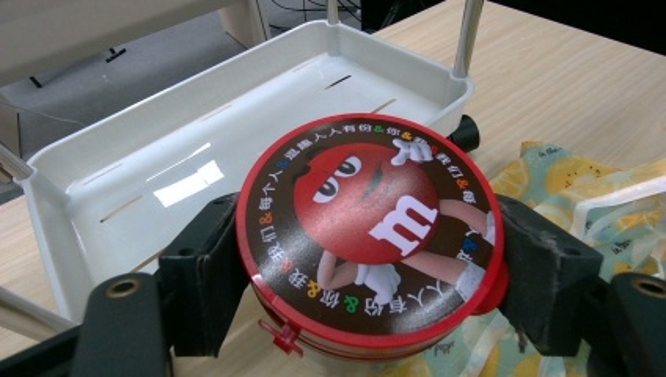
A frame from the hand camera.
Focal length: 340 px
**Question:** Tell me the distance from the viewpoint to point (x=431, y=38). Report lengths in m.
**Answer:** Roughly 0.483 metres.

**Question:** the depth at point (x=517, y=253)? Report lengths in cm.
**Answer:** It's 7.7 centimetres away.

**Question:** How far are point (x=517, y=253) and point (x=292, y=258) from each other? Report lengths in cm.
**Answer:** That's roughly 5.1 centimetres.

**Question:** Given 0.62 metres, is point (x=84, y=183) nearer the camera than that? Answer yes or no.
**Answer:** Yes.

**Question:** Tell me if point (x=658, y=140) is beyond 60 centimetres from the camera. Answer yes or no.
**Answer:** No.

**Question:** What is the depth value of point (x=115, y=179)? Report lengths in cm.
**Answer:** Its depth is about 30.7 centimetres.

